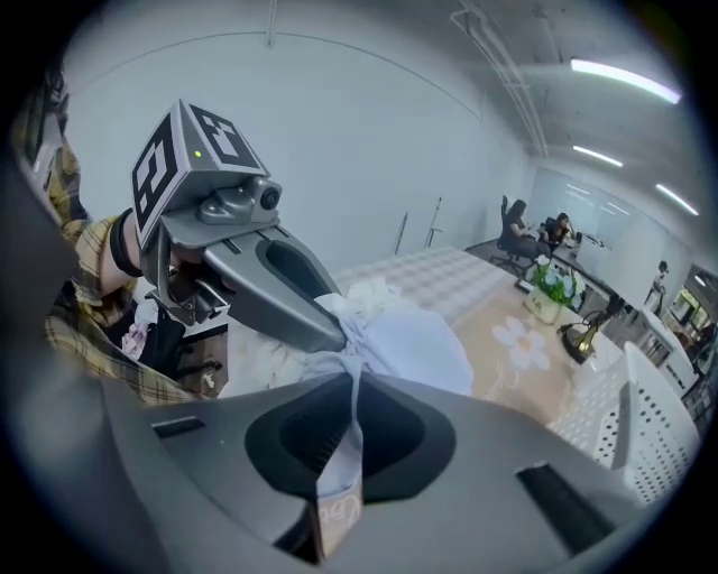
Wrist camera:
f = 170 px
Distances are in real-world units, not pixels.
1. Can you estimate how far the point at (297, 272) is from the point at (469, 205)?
2.73m
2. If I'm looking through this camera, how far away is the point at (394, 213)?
1.50m
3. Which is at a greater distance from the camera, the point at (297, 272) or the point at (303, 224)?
the point at (303, 224)
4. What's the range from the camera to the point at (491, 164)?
1.83m
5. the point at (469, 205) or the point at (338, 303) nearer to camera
the point at (338, 303)
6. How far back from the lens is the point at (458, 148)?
1.43m
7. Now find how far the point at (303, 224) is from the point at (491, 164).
2.88m
